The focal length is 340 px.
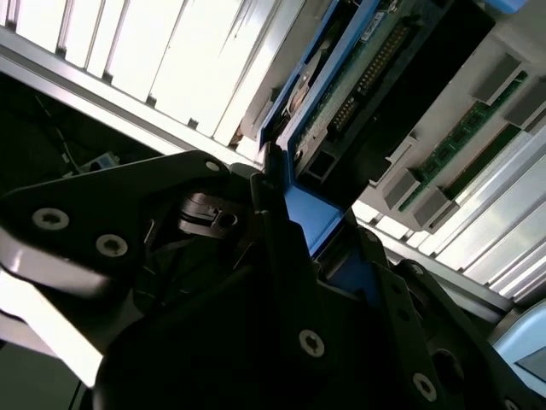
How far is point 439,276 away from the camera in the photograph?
376mm

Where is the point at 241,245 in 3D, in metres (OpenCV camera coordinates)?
(-0.010, 0.013, 0.105)

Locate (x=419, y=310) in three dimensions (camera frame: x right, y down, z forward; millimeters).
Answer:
(47, 34, 107)

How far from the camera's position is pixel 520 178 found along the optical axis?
312 millimetres

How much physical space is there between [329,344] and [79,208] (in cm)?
5.9

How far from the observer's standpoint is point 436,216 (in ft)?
0.985

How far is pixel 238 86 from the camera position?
0.925 ft

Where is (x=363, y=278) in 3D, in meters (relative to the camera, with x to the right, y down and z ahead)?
(0.028, 0.023, 0.104)

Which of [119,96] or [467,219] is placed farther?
[467,219]

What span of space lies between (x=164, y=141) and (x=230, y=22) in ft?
0.385

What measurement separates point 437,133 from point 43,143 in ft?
4.364

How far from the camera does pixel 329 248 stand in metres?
0.131

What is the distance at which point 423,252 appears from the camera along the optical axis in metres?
0.357

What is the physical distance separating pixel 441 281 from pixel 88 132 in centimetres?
120.1

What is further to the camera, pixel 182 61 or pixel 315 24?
pixel 182 61

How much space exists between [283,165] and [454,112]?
0.206 metres

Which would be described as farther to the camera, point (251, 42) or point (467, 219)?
point (467, 219)

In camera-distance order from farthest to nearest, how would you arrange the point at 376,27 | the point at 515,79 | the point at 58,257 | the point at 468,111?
the point at 468,111 → the point at 515,79 → the point at 376,27 → the point at 58,257

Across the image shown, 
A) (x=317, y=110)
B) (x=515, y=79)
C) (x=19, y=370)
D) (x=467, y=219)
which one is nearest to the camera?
(x=317, y=110)

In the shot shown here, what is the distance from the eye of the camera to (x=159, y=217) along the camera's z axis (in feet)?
0.314

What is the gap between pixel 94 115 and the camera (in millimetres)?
298

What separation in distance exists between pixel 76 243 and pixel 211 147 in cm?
25.3

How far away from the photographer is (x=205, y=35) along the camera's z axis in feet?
0.865
